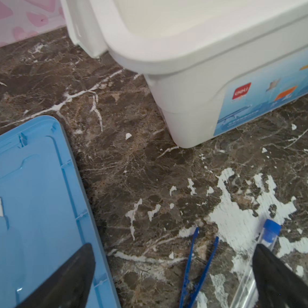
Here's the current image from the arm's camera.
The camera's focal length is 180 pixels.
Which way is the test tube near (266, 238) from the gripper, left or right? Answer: right
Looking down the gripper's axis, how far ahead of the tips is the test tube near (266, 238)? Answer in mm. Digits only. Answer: 69
